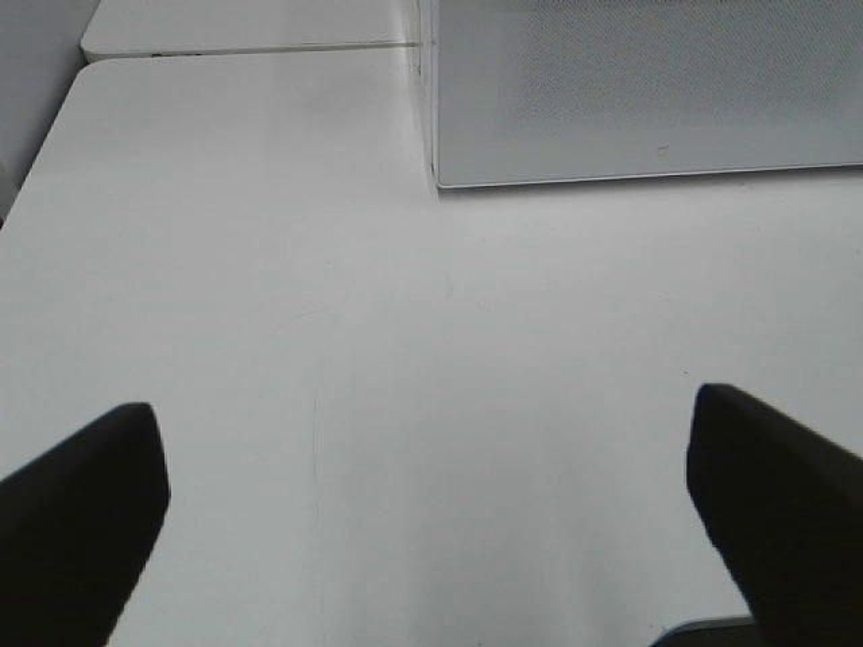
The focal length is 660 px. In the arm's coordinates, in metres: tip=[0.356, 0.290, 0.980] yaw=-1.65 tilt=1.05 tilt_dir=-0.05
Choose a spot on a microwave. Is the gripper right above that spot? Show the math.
Microwave: at (546, 90)
Going straight down, the gripper lands: below the picture
Gap right in the picture ≈ 0.079 m
Gap up in the picture ≈ 0.353 m
Picture right, in the arm's axes = (cos(yaw), sin(yaw)) = (cos(-1.65), sin(-1.65)) = (-0.079, -0.997)
Picture up, in the arm's axes = (-sin(yaw), cos(yaw)) = (0.997, -0.079)
Move = gap right × picture right + gap up × picture up = 0.079 × (-0.079, -0.997) + 0.353 × (0.997, -0.079) = (0.346, -0.107) m
New position = tip + move = (0.356, 0.290) + (0.346, -0.107) = (0.702, 0.183) m
Length of the move = √(0.346² + (-0.107)²) = 0.362 m
Lined up (within 0.02 m)? 0.362 ≥ 0.02, so no
